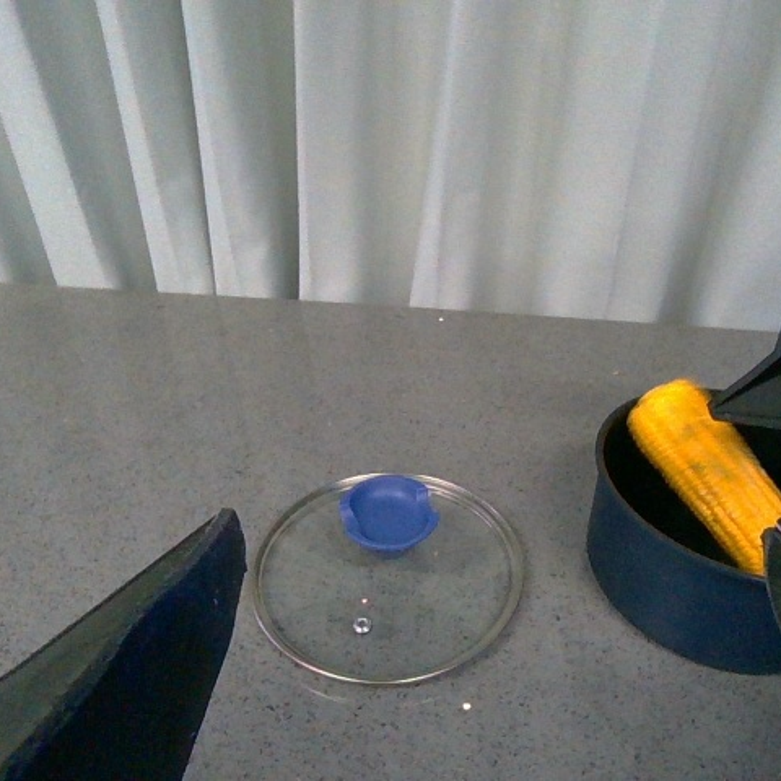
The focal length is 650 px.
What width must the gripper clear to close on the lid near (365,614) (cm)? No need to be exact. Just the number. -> 12
